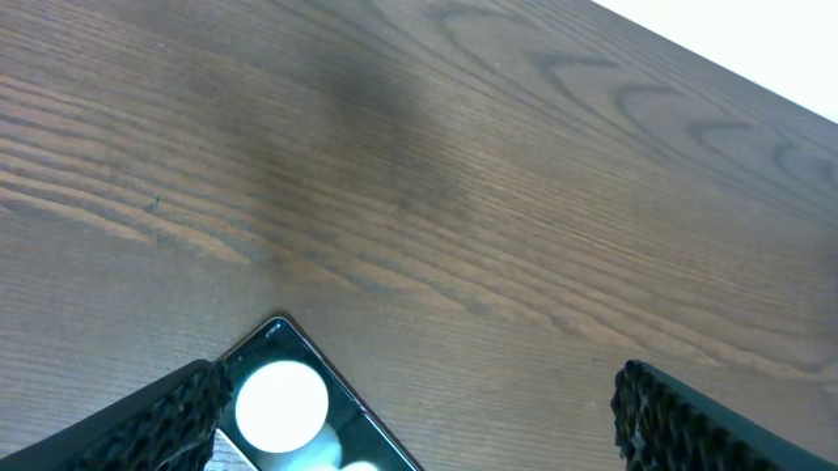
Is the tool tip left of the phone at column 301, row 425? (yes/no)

No

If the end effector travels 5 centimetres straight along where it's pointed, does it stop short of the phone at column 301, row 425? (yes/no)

Yes

